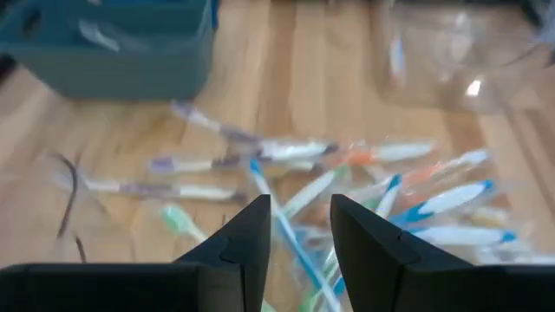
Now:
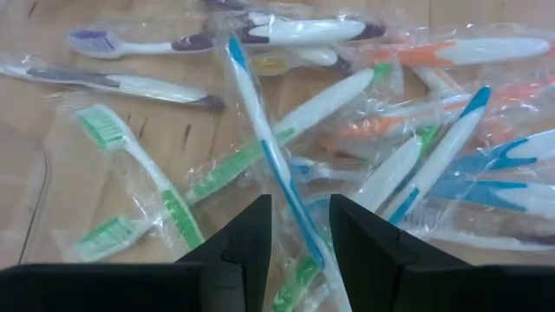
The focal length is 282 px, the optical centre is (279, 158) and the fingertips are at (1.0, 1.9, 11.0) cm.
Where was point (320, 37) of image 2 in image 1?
[301, 154]
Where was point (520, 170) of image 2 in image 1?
[426, 220]
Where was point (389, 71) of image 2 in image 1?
[344, 170]
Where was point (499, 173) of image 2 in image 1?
[415, 223]
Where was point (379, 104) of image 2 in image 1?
[341, 190]
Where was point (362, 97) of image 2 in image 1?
[330, 186]
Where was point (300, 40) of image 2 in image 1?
[290, 157]
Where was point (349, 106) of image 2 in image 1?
[324, 192]
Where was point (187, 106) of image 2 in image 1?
[223, 201]
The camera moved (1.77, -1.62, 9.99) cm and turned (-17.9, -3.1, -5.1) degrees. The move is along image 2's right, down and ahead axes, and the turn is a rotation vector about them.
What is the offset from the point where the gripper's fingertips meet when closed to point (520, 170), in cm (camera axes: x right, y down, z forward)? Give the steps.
In image 1: (426, 220)
Lens distortion: small
Without the rotation = (426, 220) rotated by (17.9, 3.1, 5.1) degrees = (440, 145)
Parallax in x = 440 - 520 = -80 px
Pixels from centre = 440 - 279 = 161 px
Depth = (focal length * move right - pixels from centre * move ahead) / parallax = (282 * 1.77 - 161 * 9.99) / (-80) = (499.14 - 1608.39) / (-80) = -1109.25 / (-80) = 13.9 cm
Right of the camera ~ 12.1 cm
Down from the camera ~ 0.6 cm
From the fingertips = (right, down, depth) - fingertips = (12.1, 0.6, 13.9) - (1.0, 1.9, 11.0) = (11.1, -1.3, 2.9) cm
Is that point where the fingertips would close? no
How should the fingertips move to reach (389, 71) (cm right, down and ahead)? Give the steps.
In image 1: (344, 170)
Lens distortion: small
Without the rotation = (344, 170) rotated by (17.9, 3.1, 5.1) degrees = (366, 86)
Parallax in x = 366 - 389 = -23 px
Pixels from centre = 366 - 279 = 87 px
Depth = (focal length * move right - pixels from centre * move ahead) / parallax = (282 * 1.77 - 87 * 9.99) / (-23) = (499.14 - 869.13) / (-23) = -369.99 / (-23) = 16.1 cm
Right of the camera = (x - centre x) * depth / focal length = (389 - 279) * 16.1 / 282 = 6.3 cm
Down from the camera = (y - centre y) * depth / focal length = (71 - 158) * 16.1 / 282 = -5.0 cm
From the fingertips = (right, down, depth) - fingertips = (6.3, -5.0, 16.1) - (1.0, 1.9, 11.0) = (5.3, -6.9, 5.1) cm
Is that point where the fingertips would close? no
